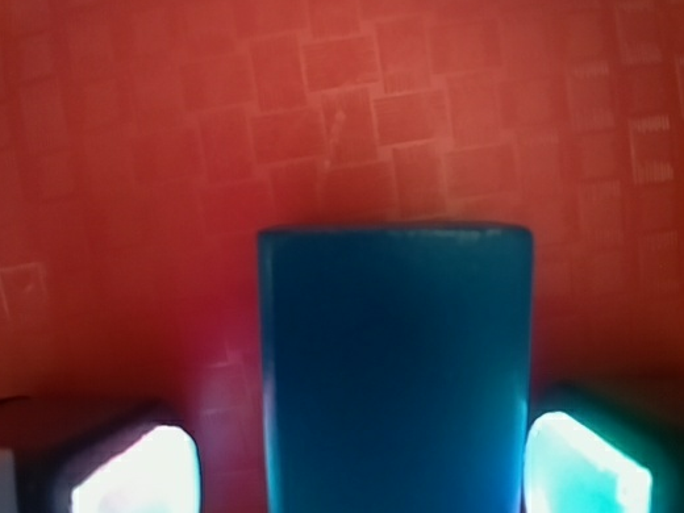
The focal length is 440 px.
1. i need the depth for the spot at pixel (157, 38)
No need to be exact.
Looks like 7 centimetres.
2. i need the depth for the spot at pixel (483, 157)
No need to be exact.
Looks like 7 centimetres.
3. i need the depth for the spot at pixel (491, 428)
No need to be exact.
Looks like 6 centimetres.
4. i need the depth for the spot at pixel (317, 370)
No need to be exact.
Looks like 6 centimetres.
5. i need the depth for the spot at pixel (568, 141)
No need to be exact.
Looks like 7 centimetres.
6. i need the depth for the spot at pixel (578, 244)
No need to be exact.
Looks like 8 centimetres.
